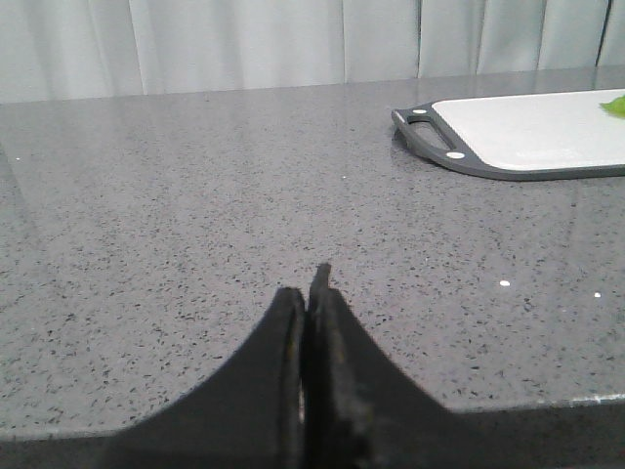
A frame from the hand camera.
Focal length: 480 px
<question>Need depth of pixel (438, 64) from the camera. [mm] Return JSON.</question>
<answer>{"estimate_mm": 748}</answer>
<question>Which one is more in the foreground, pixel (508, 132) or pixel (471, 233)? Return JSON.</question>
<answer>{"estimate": "pixel (471, 233)"}</answer>
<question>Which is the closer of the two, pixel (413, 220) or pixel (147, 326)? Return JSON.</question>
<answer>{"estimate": "pixel (147, 326)"}</answer>
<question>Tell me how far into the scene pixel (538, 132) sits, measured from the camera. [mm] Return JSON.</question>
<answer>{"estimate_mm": 458}</answer>
